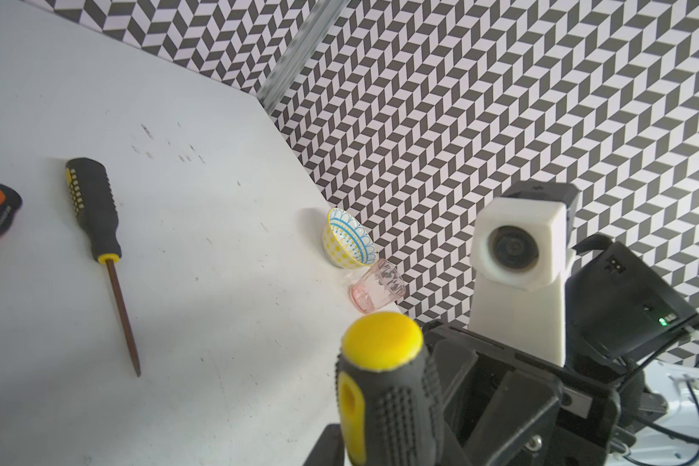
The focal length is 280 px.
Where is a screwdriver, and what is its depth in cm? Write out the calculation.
Pixel: (96, 213)
Endpoints: (81, 158), (138, 376)
Span in pixels = √((138 − 81)² + (376 − 158)²) = 225 px
Physical span ≈ 19.1 cm
Depth = focal length × physical span ÷ span in pixels = 280 × 19.1 ÷ 225 = 23.8 cm
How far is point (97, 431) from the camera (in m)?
0.19
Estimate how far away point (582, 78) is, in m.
0.50
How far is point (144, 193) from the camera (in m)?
0.32
